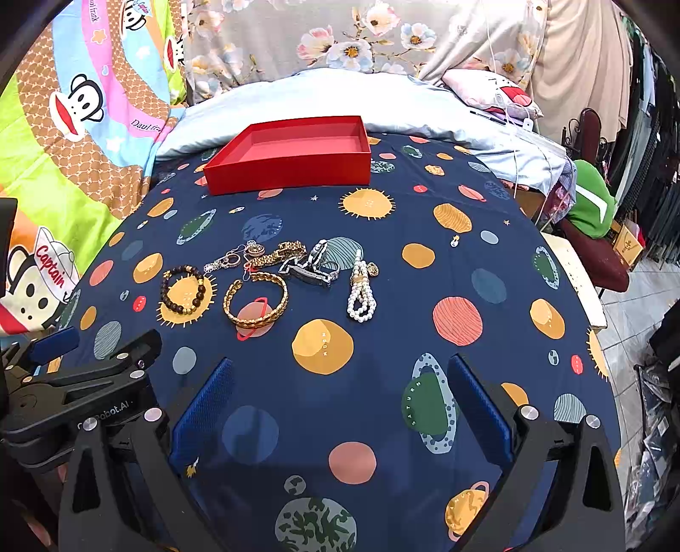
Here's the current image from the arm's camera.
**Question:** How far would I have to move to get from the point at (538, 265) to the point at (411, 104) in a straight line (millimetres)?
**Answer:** around 702 mm

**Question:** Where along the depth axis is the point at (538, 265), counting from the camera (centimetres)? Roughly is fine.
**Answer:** around 25 cm

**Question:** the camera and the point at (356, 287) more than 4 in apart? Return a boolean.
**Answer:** true

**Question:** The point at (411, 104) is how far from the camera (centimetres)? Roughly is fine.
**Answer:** around 68 cm

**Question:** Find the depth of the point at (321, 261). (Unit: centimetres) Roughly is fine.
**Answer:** around 26 cm

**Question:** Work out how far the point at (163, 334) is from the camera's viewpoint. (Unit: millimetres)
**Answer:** around 204 mm

